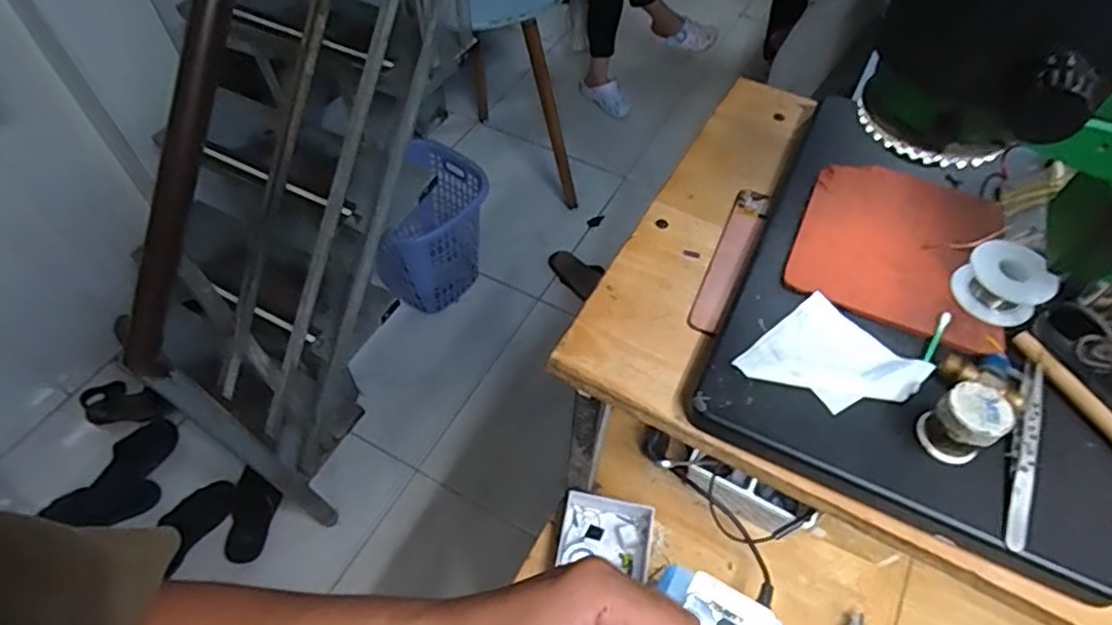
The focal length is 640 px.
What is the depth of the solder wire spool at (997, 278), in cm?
44.3
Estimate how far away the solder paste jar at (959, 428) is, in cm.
37.9
